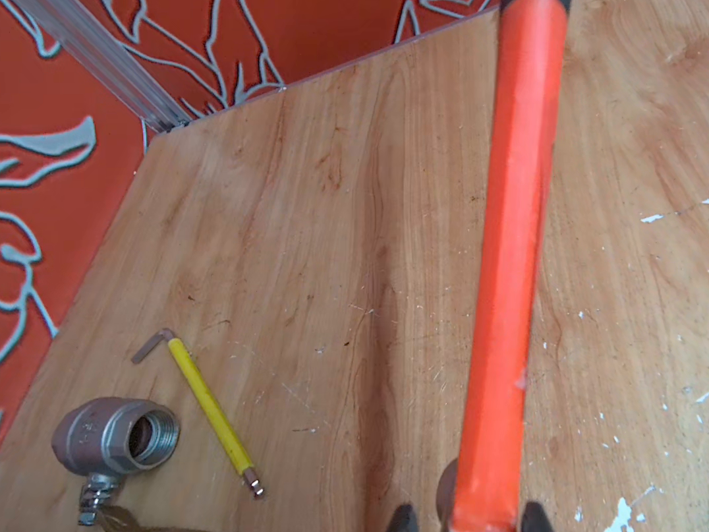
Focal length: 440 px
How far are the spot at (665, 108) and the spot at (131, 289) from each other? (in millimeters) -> 487 millimetres.
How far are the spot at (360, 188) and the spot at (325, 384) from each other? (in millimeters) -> 166 millimetres.
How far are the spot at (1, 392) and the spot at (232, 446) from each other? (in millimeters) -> 262 millimetres.
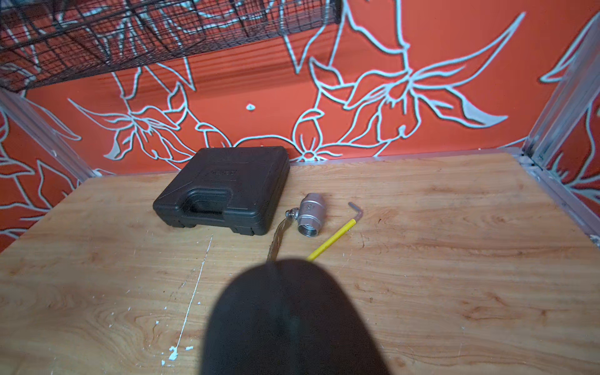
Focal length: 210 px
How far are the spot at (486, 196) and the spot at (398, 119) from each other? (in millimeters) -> 201 millimetres.
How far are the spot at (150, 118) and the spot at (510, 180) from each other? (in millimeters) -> 778 millimetres.
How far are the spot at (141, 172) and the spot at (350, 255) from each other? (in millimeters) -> 678 millimetres.
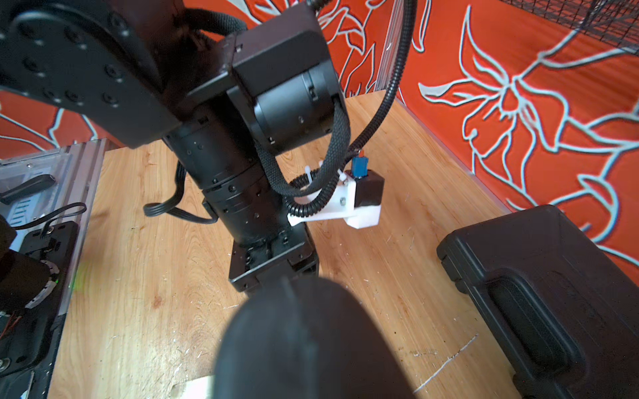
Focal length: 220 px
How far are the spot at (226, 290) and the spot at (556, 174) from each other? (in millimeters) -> 545 millimetres.
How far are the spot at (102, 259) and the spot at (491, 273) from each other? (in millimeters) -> 568 millimetres.
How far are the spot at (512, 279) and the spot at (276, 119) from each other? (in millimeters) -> 346 millimetres.
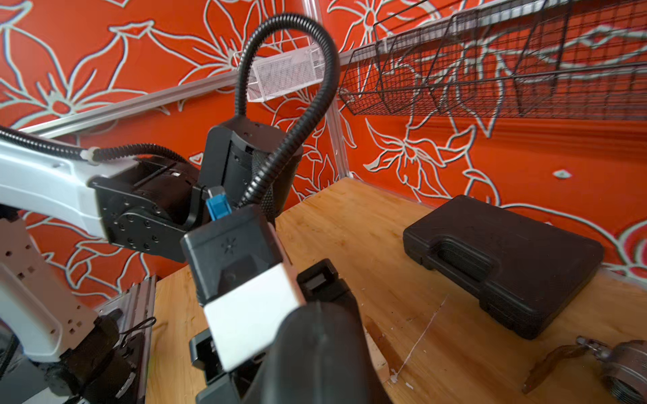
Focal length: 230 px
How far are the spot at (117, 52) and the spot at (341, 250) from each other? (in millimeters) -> 686 millimetres.
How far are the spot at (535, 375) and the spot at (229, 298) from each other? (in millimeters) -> 410 millimetres.
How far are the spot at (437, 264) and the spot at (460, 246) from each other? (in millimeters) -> 51 millimetres.
